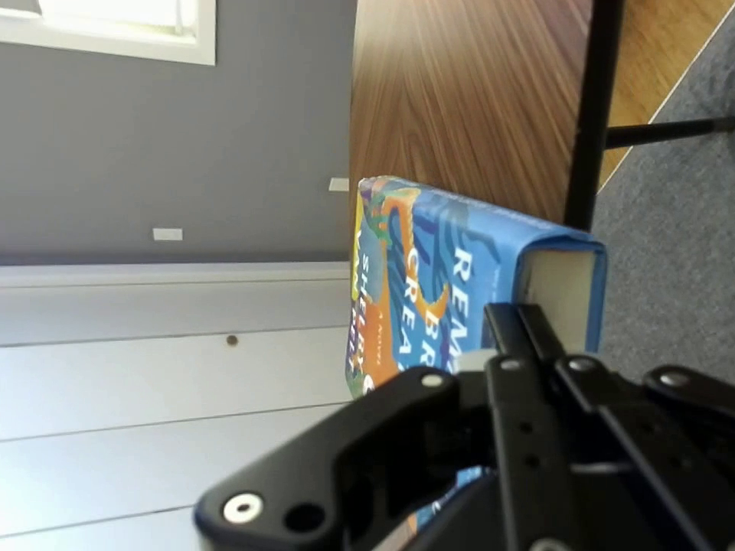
> What is the distance between the camera and pixel x=627, y=402?
0.10 m.
> Which is closer to where the photo was taken from, pixel x=222, y=246 or pixel x=98, y=426?
Pixel x=98, y=426.
> How far back from the lens is pixel x=0, y=340?
2.77 m.
